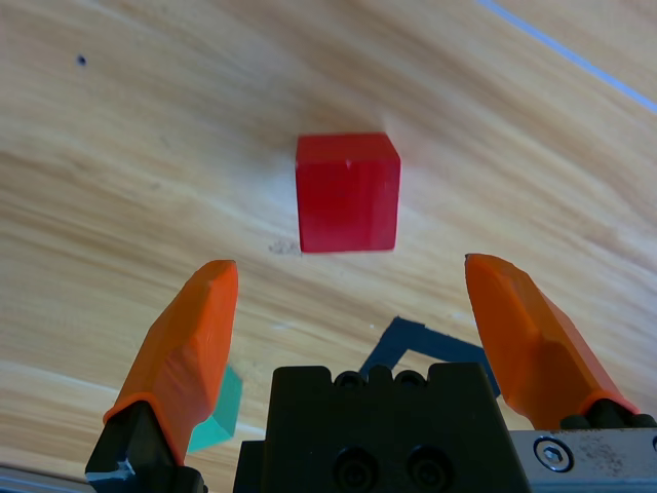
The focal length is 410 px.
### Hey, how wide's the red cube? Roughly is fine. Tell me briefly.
Just about 4 cm.

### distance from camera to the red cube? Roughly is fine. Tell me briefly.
Approximately 16 cm.

